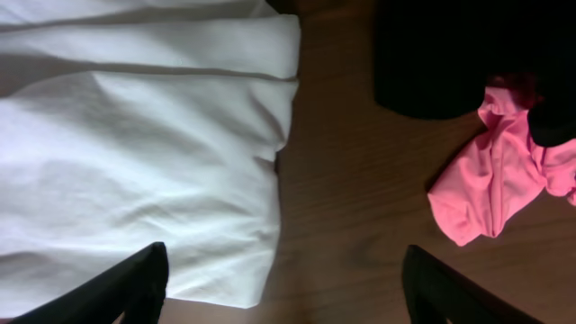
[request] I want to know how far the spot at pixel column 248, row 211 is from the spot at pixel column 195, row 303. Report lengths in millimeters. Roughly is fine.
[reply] 100
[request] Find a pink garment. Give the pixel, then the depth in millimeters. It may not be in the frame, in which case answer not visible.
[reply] column 495, row 171, 235 millimetres
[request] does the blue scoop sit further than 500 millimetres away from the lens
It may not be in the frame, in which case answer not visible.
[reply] not visible
